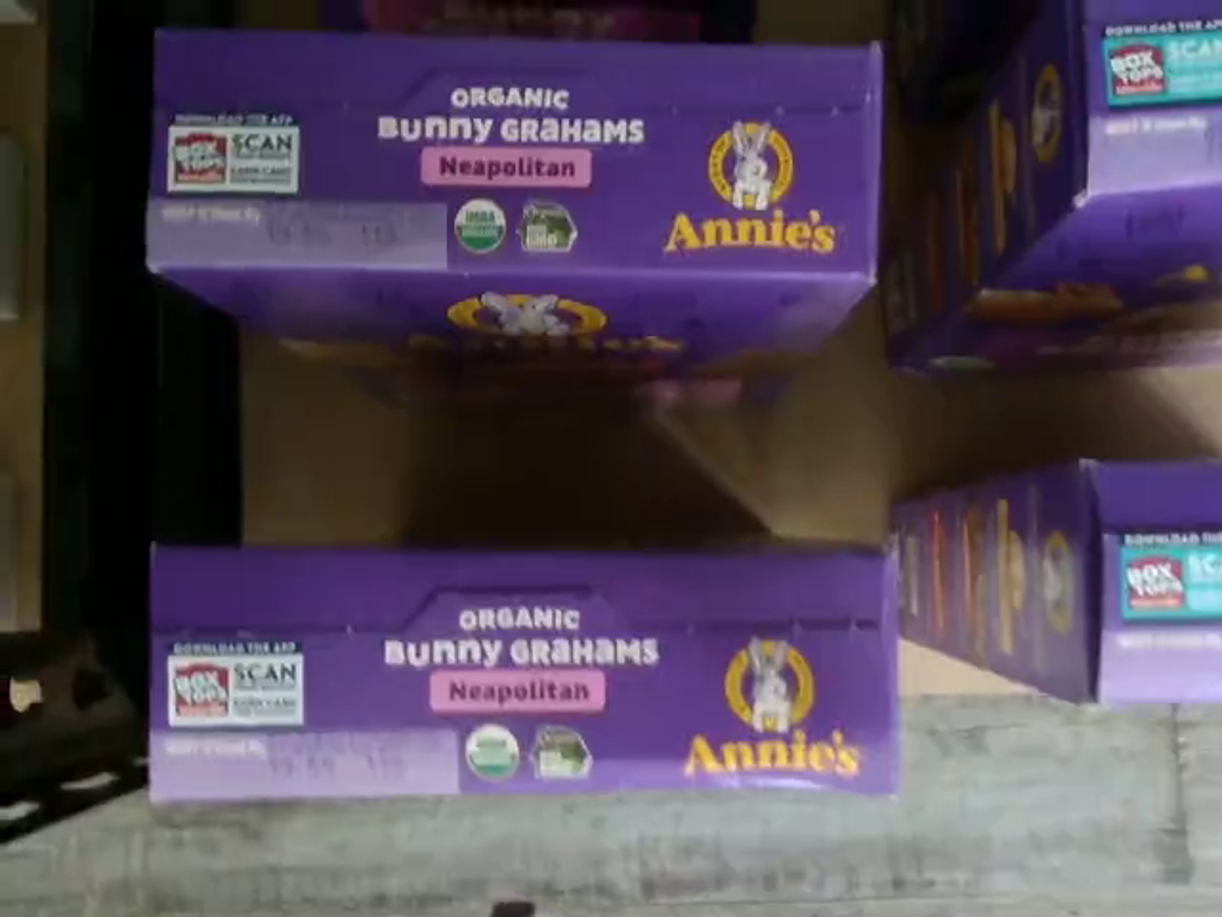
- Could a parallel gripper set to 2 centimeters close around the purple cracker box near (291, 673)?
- no
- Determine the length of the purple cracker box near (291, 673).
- ~13.5 centimeters
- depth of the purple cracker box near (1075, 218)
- ~22.8 centimeters
